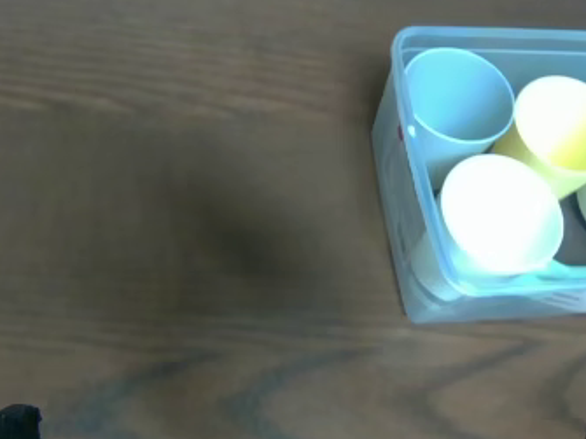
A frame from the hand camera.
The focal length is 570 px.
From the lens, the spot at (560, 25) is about 21.1 in away.
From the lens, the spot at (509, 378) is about 14.7 in away.
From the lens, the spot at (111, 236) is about 14.9 in away.
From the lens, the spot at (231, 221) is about 15.6 in away.
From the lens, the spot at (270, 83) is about 17.9 in away.
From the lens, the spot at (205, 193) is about 15.9 in away.
